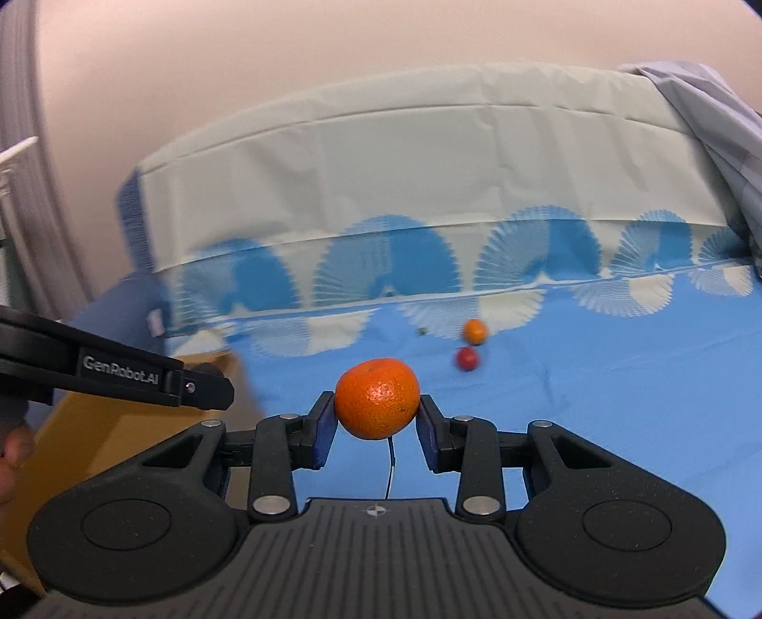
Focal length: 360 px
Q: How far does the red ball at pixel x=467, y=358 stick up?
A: about 1.6 cm
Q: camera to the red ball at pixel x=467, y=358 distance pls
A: about 47.4 cm
